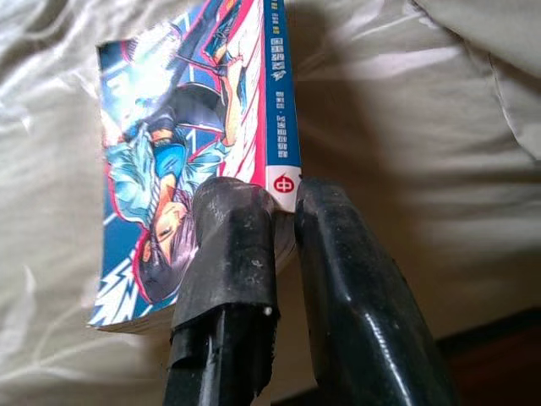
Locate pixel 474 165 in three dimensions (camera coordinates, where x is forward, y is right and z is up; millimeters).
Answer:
(159, 98, 16)

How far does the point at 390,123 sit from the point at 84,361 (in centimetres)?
20.7

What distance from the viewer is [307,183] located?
0.094 metres

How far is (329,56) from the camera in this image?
0.684 feet

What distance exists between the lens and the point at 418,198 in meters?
0.164

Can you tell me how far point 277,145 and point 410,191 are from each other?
0.079m

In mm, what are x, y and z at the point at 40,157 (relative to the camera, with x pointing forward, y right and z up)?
(247, -167, 30)

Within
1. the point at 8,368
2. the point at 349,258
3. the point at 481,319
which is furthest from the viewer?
the point at 8,368

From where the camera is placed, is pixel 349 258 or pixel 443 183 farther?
pixel 443 183

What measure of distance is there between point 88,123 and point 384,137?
0.687ft

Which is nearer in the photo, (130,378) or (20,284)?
(130,378)

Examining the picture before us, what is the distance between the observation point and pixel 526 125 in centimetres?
15.6

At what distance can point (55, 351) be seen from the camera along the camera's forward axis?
185 mm

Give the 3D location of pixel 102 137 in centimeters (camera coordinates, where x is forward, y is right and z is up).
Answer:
(24.1, -11.9, 4.4)

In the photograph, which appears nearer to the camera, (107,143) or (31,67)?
(107,143)

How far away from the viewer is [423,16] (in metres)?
0.190

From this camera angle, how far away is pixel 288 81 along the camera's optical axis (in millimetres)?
148

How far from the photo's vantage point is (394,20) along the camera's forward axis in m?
0.199

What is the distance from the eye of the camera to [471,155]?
16.1 centimetres

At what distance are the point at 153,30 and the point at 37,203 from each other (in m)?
0.144

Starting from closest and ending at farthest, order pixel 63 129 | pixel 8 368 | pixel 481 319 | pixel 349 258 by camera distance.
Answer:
pixel 349 258 → pixel 481 319 → pixel 8 368 → pixel 63 129

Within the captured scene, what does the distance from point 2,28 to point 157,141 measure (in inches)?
10.25

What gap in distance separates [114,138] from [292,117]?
0.460 feet
